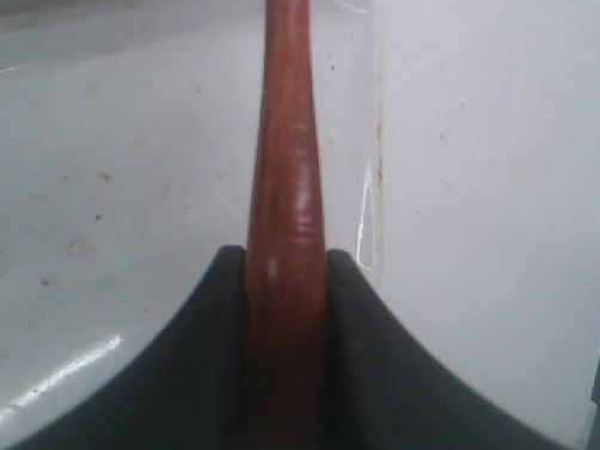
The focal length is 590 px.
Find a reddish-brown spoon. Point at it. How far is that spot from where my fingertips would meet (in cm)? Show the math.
Where the fingertips would meet: pixel (282, 315), depth ≈ 12.0 cm
Reddish-brown spoon: pixel (285, 245), depth ≈ 9.6 cm
Ahead = object depth − fingertip depth = 9.6 − 12.0 = -2.4 cm
Right of the fingertips ≈ 0.1 cm
Down from the fingertips ≈ -1.8 cm
Total distance = √(ahead² + right² + down²) = √((-2.4)² + 0.1² + (-1.8)²) = 3.0 cm
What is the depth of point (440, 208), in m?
0.347
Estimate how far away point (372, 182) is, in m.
0.305
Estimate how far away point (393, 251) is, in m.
0.331
